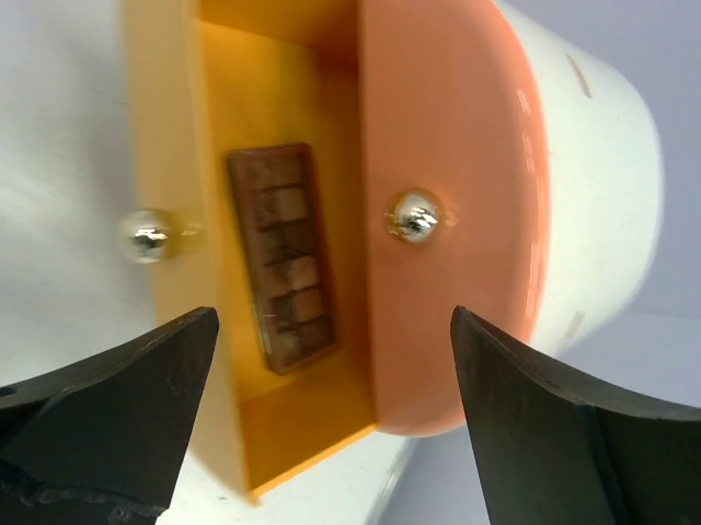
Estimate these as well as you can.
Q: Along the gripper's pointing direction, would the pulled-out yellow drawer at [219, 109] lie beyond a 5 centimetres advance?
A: Yes.
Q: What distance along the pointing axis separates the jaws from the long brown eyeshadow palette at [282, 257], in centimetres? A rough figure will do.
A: Around 8 centimetres.
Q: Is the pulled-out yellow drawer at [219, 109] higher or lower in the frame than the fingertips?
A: Higher.
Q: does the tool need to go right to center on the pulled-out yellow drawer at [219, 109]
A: No.
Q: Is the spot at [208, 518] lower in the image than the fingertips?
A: Yes.
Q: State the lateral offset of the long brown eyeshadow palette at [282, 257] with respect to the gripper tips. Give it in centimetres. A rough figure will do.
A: Left 3 centimetres.
